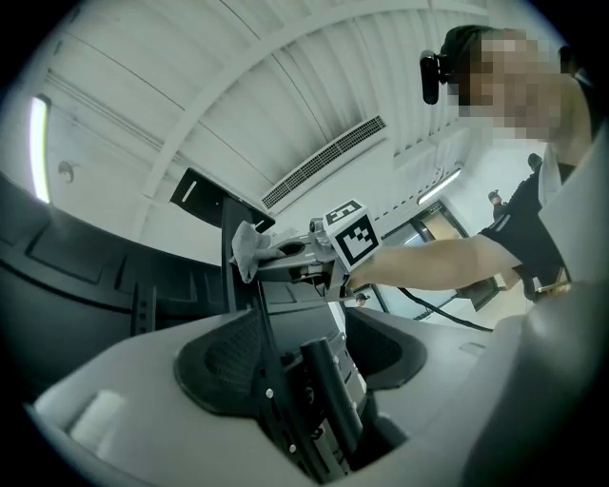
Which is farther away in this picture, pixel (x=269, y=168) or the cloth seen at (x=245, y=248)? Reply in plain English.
Looks like pixel (x=269, y=168).
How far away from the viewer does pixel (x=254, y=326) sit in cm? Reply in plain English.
Close to 8.3 cm.
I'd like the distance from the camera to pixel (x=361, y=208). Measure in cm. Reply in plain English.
Its depth is about 17.3 cm.
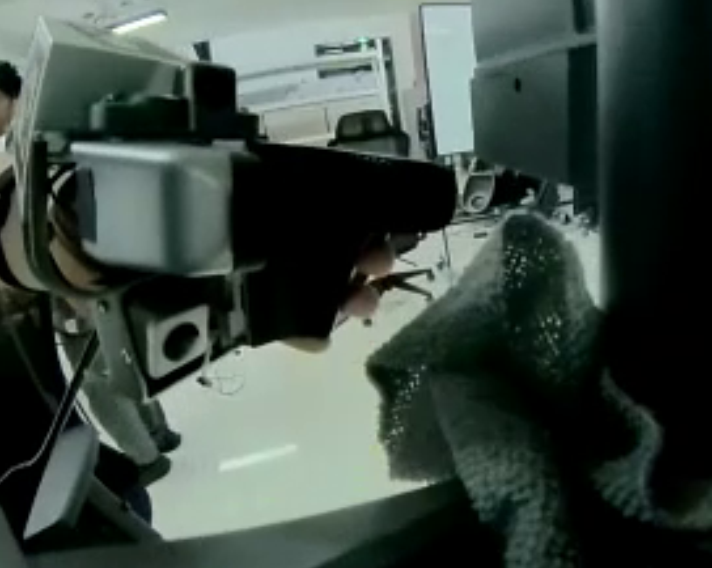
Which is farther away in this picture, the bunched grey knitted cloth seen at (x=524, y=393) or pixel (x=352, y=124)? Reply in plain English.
Looks like pixel (x=352, y=124).
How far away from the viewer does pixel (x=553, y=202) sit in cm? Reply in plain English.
Close to 329.7 cm.
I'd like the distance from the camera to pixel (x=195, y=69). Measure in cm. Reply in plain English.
Its depth is about 16.4 cm.
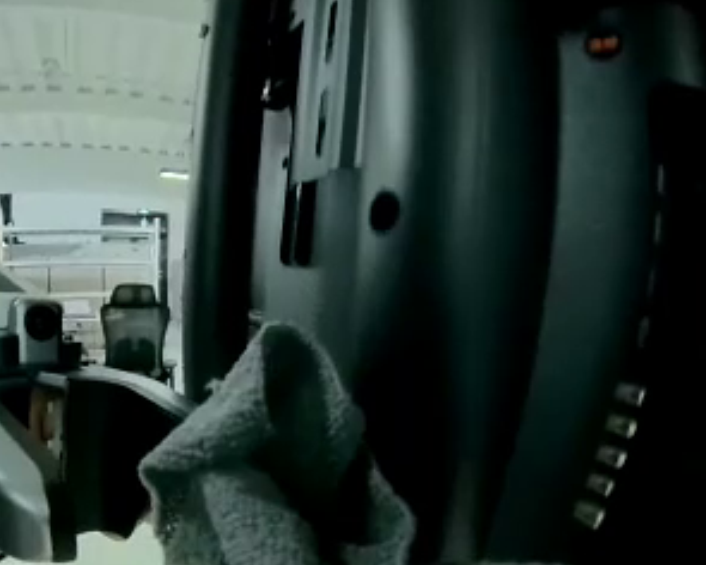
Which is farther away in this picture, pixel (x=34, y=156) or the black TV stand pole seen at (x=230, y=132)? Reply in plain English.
Looks like pixel (x=34, y=156).
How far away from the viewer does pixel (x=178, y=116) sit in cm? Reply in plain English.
Close to 340.7 cm.
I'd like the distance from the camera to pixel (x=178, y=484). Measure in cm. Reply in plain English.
Its depth is about 8.6 cm.
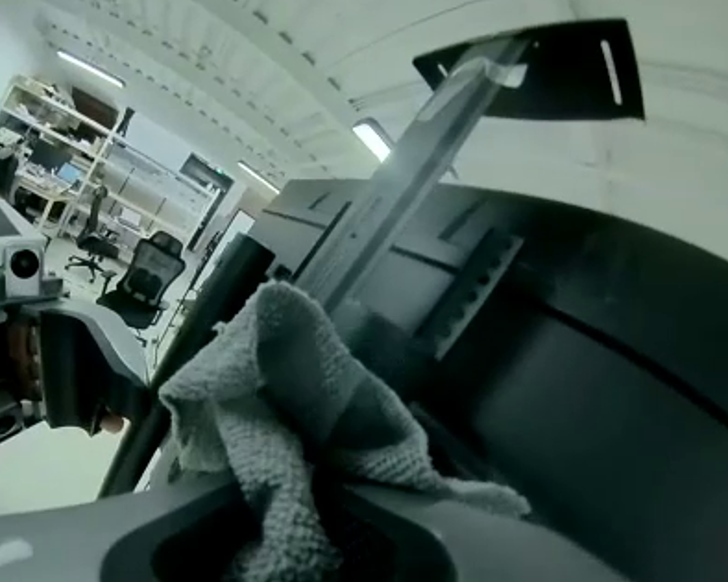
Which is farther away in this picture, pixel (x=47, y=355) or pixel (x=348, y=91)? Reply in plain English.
Looks like pixel (x=348, y=91).
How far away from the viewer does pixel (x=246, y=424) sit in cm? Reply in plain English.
Close to 8.5 cm.
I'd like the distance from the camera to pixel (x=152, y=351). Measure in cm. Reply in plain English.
Its depth is about 222.8 cm.
